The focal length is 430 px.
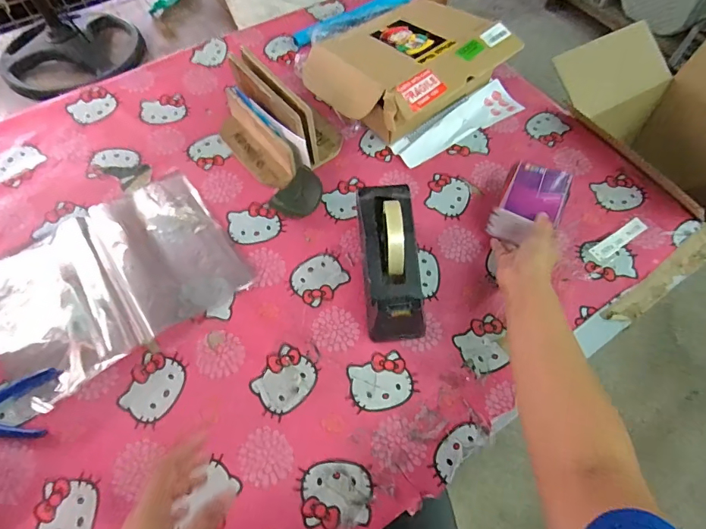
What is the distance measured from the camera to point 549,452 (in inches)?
15.15

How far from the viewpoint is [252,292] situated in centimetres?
63.3

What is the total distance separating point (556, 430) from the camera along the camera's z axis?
0.391 meters

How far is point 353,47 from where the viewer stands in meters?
0.734

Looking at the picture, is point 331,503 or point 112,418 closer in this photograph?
point 331,503

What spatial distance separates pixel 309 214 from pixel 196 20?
3.866 ft

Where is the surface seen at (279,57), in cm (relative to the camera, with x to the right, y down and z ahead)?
(-14.3, -41.3, 86.5)

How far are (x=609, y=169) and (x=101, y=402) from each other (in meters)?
0.839

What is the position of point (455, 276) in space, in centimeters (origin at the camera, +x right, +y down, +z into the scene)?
(15.5, 1.7, 62.9)

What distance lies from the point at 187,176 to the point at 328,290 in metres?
0.318

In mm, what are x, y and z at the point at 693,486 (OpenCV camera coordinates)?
(888, 580, 1034)

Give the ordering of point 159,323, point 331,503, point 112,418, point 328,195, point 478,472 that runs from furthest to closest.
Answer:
point 478,472 > point 328,195 > point 159,323 > point 112,418 > point 331,503

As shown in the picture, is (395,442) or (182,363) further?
(182,363)

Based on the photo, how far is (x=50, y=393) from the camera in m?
0.574

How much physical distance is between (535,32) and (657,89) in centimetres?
140.8

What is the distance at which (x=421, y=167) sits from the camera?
0.729 metres

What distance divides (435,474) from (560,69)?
773 mm

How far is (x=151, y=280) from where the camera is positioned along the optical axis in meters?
0.646

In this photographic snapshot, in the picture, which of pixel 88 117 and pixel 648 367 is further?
pixel 648 367

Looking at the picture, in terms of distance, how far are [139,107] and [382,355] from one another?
25.20 inches

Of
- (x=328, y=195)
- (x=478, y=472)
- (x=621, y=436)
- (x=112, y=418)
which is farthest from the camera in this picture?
(x=478, y=472)

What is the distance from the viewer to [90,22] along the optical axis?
1.415 metres

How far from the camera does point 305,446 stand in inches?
20.86
